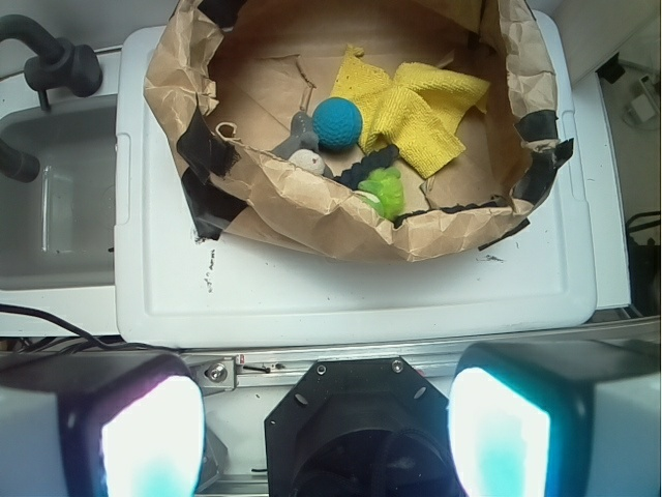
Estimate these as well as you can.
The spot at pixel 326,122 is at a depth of 0.257m.
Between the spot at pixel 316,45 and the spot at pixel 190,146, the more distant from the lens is the spot at pixel 316,45.
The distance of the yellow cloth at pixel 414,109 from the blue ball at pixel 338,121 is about 0.062m.
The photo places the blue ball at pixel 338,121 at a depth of 0.257m.
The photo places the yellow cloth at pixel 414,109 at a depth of 0.265m.
